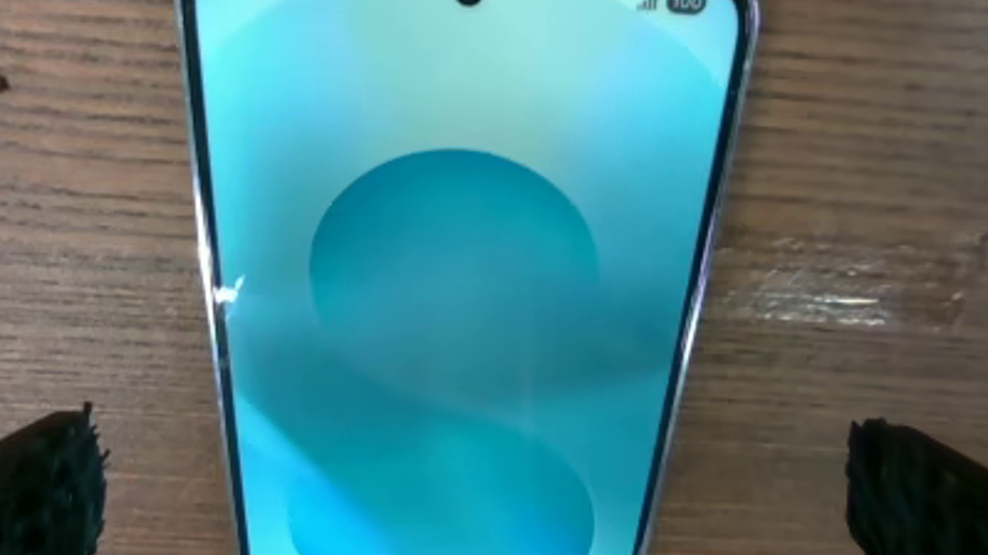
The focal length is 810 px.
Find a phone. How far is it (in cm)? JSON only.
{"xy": [466, 100], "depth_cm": 10.2}
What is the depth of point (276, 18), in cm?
9.8
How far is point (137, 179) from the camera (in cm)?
11.6
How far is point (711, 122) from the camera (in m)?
0.10
